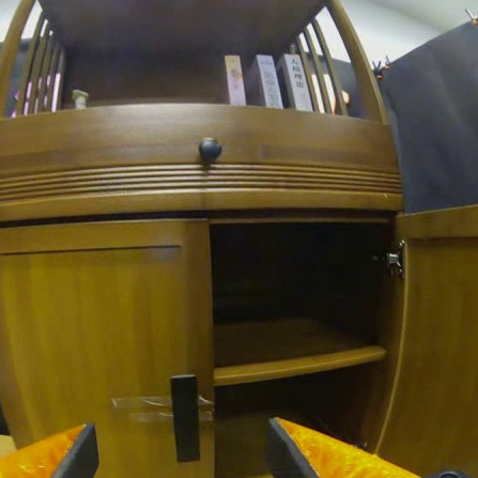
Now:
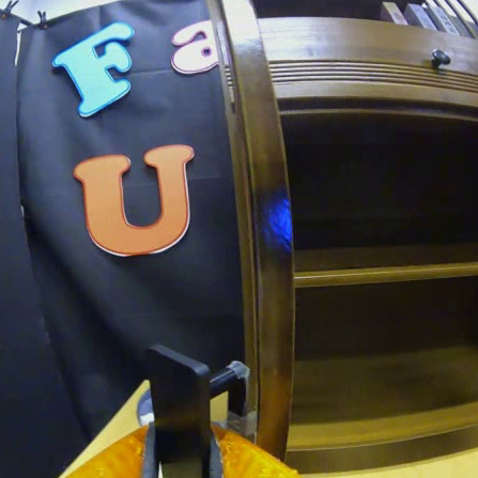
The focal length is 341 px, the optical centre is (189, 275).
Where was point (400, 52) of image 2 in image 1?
[156, 146]
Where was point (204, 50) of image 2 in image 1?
hidden
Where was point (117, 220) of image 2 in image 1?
out of view
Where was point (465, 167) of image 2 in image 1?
[278, 239]
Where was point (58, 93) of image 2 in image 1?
out of view
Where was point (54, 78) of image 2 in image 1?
out of view
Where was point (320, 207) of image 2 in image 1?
hidden
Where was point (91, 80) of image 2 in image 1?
out of view
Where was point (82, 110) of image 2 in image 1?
out of view
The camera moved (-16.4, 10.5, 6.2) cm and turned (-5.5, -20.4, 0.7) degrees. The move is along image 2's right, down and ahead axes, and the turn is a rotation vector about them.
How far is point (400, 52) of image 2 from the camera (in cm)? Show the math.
Match in image 1: (156, 146)
Lens distortion: too large to triangulate
Estimated depth ~ 25.8 cm
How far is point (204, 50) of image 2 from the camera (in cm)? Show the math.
Match in image 1: hidden, so can't triangulate
Estimated depth ~ 72.1 cm
